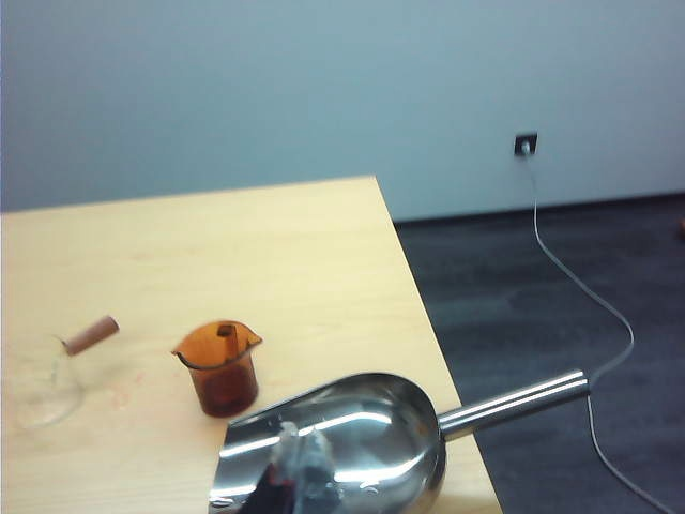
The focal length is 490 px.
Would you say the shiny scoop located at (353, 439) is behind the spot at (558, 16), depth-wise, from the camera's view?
No

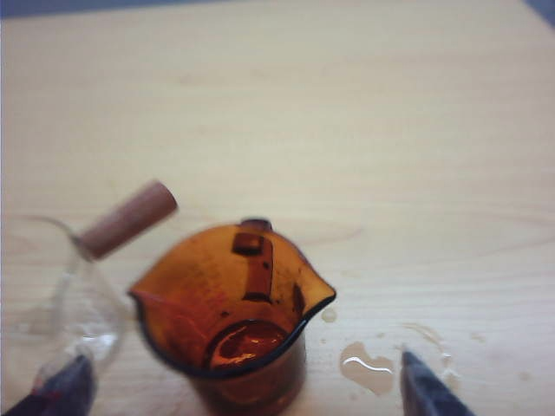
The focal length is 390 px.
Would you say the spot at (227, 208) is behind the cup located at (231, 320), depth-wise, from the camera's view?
Yes

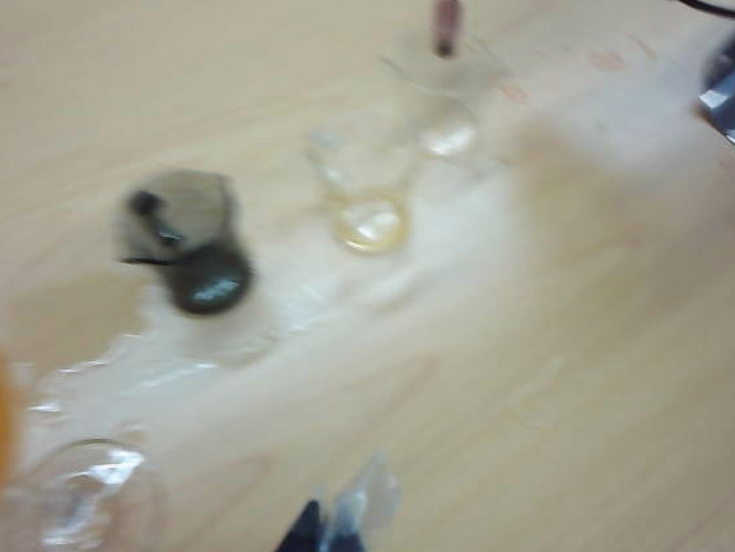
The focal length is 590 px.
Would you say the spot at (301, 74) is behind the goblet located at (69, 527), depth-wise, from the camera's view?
Yes

